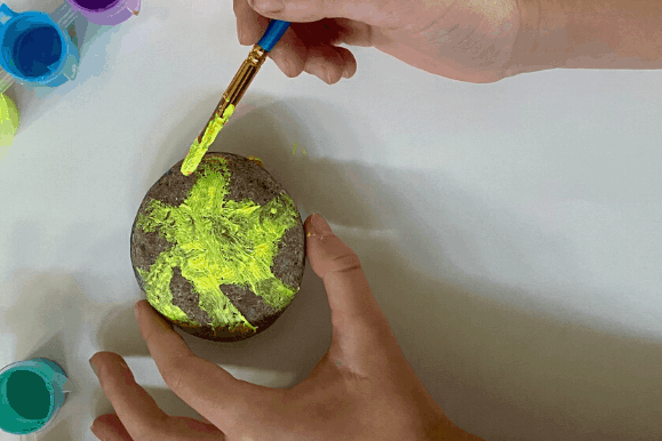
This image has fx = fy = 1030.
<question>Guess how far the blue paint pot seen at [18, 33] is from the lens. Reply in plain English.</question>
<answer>The distance from the camera to the blue paint pot seen at [18, 33] comes out to 31.4cm.</answer>
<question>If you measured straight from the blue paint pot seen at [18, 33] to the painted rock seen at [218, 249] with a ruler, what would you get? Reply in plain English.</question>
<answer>Between the blue paint pot seen at [18, 33] and the painted rock seen at [218, 249], the distance is 9.1cm.</answer>
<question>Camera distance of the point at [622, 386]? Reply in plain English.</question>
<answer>The image puts the point at [622, 386] at a depth of 30.1cm.</answer>
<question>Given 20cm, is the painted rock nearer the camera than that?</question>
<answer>No</answer>
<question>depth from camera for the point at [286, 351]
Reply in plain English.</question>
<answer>In camera coordinates, the point at [286, 351] has a depth of 30.9cm.</answer>
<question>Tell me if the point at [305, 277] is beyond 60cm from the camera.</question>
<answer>No</answer>
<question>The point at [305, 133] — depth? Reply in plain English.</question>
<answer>In camera coordinates, the point at [305, 133] has a depth of 31.5cm.</answer>
